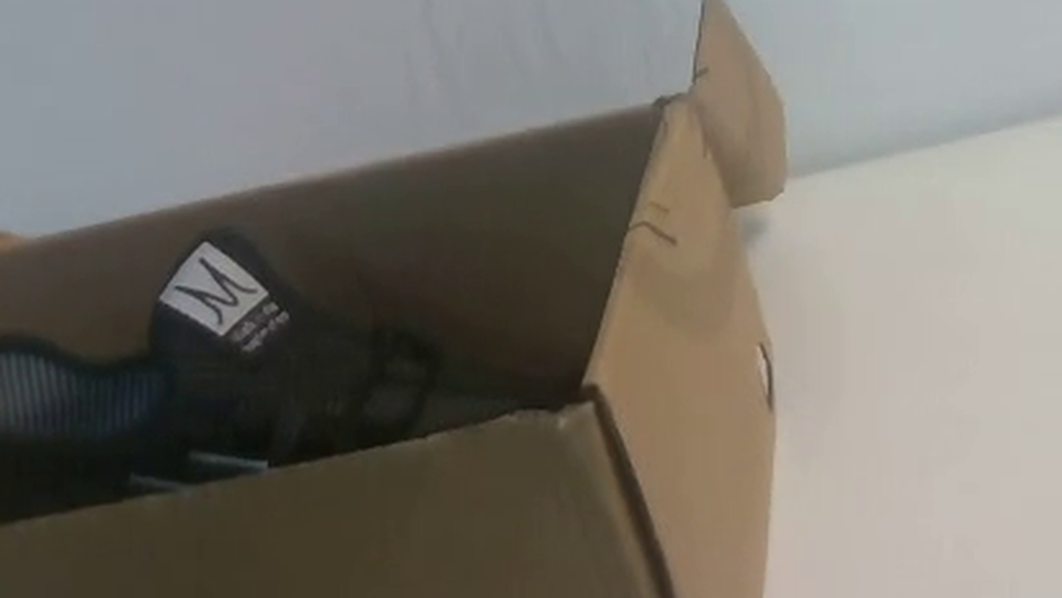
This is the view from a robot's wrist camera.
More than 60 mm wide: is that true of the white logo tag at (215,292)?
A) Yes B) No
B) No
